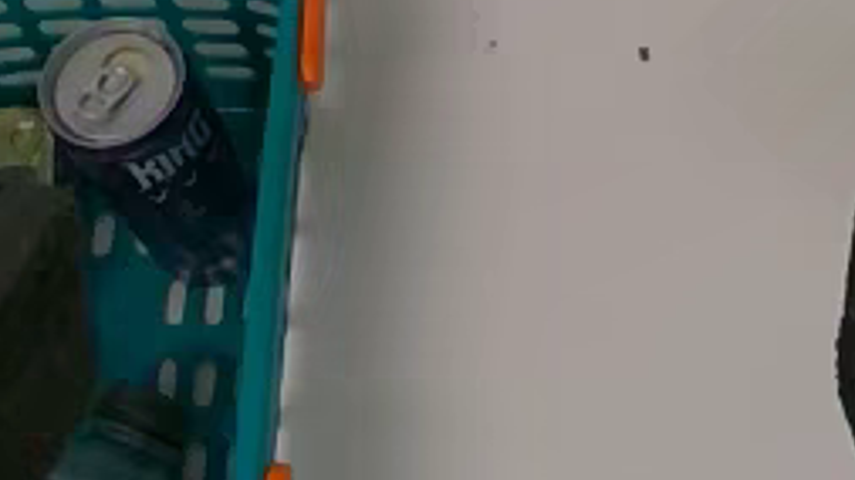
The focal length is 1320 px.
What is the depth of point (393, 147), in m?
0.491
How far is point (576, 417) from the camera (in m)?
0.443
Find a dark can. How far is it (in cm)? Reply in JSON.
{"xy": [130, 116], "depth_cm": 48.5}
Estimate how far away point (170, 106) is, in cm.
48.5
